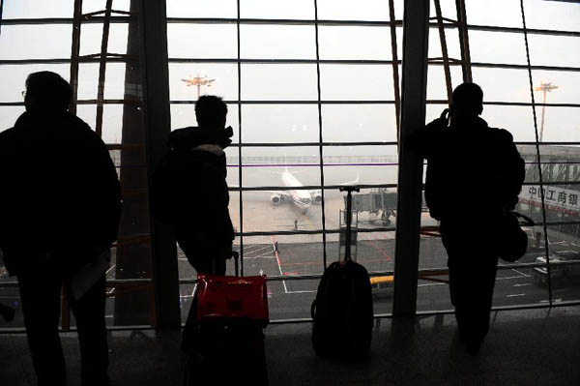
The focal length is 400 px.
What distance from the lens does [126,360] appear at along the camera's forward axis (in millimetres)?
2293

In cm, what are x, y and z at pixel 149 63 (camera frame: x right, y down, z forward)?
(-86, -79, 246)

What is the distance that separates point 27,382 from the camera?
6.69ft

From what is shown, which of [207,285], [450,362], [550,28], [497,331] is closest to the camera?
[207,285]

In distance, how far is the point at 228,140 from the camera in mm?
2082

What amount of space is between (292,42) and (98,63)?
1477 mm

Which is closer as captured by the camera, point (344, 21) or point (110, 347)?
point (110, 347)

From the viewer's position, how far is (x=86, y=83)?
295 centimetres

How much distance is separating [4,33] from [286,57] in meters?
1.99

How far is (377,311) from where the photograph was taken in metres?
2.97

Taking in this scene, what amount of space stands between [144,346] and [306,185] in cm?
152

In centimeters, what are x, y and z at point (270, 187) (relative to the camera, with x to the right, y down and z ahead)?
(-14, -4, 292)

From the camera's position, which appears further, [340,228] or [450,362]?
[340,228]

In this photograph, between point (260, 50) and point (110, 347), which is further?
point (260, 50)

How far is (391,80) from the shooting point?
320 cm

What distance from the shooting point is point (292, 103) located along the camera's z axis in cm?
293

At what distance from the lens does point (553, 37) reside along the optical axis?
3367 millimetres

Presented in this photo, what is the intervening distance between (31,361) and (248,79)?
87.1 inches

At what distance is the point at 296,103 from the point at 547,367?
223cm

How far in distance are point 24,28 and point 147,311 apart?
2761mm

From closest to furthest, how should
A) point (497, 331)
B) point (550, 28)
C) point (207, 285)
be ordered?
1. point (207, 285)
2. point (497, 331)
3. point (550, 28)

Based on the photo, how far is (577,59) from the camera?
345cm

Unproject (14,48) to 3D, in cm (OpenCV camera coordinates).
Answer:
(-195, -102, 286)
